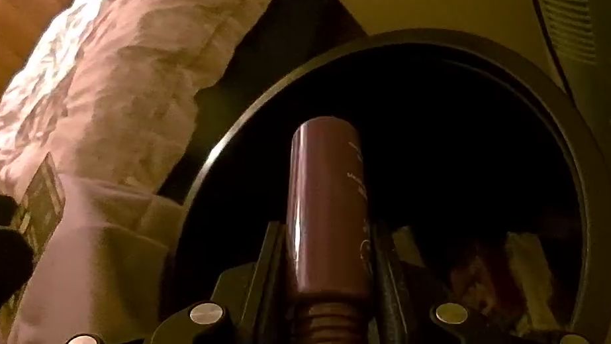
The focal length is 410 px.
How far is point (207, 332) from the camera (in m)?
0.07
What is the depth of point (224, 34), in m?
0.73
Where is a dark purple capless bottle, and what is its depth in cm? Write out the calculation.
Location: (327, 208)
Endpoints: (286, 249), (368, 245)
Apparent size = √((368 - 286)² + (249 - 245)²) = 82 px
Physical size ≈ 2.2 cm
Depth = focal length · physical size / apparent size = 410 · 2.2 / 82 = 11.0 cm
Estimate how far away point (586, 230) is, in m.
0.13
